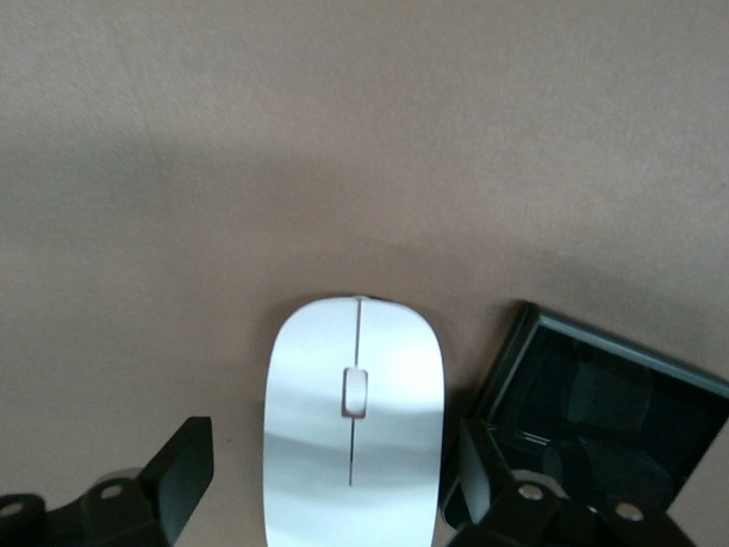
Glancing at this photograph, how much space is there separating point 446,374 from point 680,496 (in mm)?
98

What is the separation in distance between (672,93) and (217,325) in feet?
0.528

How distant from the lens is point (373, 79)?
0.139 metres

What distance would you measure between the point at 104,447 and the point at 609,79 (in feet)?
0.687

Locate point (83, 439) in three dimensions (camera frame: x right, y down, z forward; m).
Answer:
(-0.101, 0.060, 0.166)

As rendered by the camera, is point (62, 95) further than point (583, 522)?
Yes

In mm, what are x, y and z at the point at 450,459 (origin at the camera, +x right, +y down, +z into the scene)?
(30, 65, 161)

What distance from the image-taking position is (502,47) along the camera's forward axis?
13.6cm

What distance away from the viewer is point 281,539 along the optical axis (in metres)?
0.148

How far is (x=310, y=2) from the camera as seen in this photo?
5.31 inches

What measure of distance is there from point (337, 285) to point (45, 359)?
106mm

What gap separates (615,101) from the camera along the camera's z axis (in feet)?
0.456

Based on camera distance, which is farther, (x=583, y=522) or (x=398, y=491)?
(x=398, y=491)

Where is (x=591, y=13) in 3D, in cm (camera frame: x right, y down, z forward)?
(6.7, -7.6, 13.4)

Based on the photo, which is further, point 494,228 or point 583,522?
point 494,228

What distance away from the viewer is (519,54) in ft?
0.449

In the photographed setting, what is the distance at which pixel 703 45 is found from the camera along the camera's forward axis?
13.6 cm

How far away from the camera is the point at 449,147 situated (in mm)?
143

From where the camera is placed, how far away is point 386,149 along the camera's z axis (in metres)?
0.143

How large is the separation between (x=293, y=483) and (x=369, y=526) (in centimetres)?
2.8

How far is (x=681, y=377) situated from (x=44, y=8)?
0.228 m
